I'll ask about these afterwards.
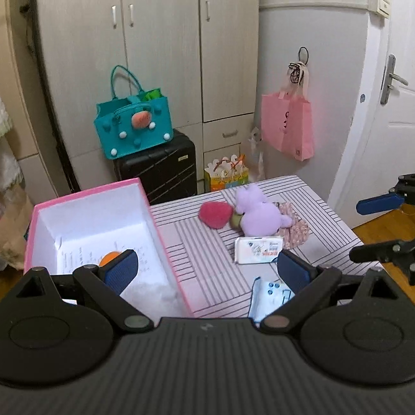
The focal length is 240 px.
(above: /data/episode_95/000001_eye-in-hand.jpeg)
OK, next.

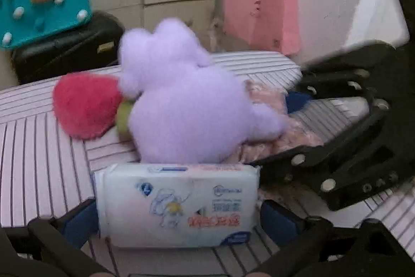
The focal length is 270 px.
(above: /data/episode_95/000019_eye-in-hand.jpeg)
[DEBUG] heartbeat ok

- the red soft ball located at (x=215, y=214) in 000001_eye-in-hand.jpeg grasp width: 6.1 centimetres
